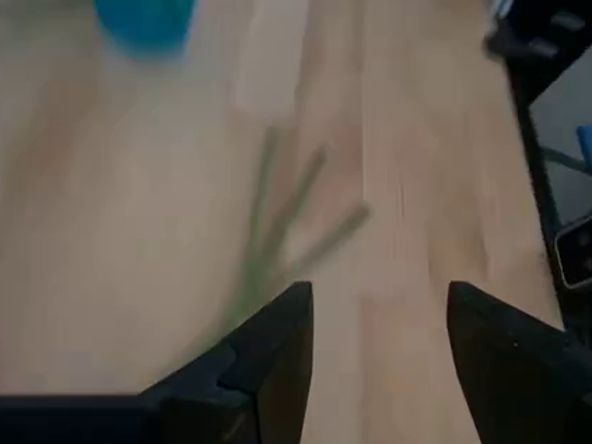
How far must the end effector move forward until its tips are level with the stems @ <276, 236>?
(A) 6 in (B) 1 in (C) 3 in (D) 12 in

A

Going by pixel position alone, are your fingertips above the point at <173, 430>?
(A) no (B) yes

B

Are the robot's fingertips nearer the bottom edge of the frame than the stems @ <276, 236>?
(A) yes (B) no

A

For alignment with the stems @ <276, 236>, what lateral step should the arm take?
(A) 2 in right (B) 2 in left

B

